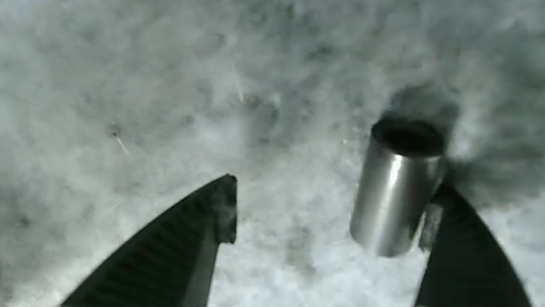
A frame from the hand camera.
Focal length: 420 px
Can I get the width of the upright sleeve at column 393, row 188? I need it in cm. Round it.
That'd be about 2 centimeters.
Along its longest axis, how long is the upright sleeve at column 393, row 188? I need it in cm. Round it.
It's about 4 centimeters long.
